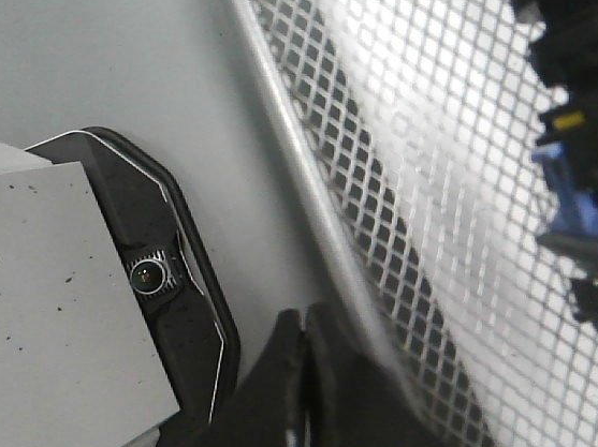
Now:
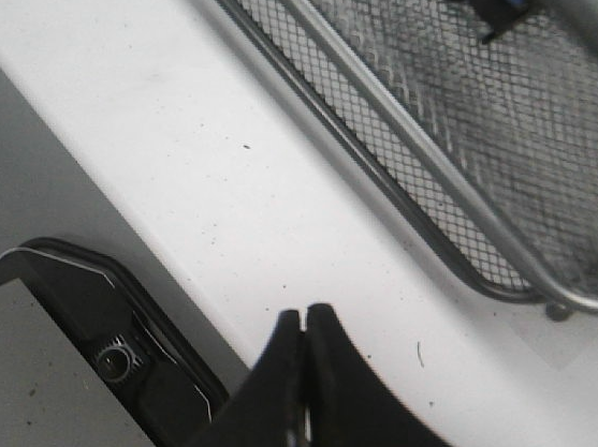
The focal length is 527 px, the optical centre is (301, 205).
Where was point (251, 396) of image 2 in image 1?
on the gripper
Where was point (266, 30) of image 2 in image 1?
moved
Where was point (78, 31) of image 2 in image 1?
out of view
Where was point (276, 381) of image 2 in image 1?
on the gripper
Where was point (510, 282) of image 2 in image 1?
out of view
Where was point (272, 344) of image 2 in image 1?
on the gripper
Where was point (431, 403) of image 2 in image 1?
out of view
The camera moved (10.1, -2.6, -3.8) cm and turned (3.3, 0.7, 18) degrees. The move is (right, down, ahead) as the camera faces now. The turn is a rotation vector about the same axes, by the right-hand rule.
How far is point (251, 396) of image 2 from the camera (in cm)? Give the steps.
In image 1: it moves with the camera, so can't triangulate
Depth by eye ≈ 7.8 cm
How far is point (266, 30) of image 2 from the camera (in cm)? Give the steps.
In image 1: it moved, so can't triangulate
Depth by eye ≈ 21.8 cm
